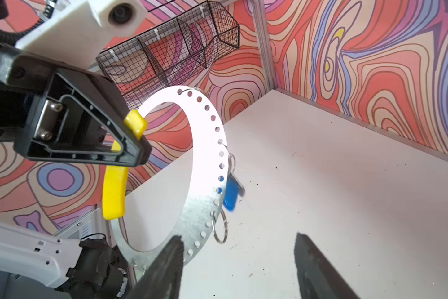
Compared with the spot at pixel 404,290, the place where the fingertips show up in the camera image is higher.
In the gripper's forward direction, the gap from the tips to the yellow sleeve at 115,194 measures 6.0 cm.
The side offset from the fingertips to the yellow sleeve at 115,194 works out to 9.1 cm to the left.
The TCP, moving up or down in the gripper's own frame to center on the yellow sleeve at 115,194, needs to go 2.7 cm down.
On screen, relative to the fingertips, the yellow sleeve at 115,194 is higher.
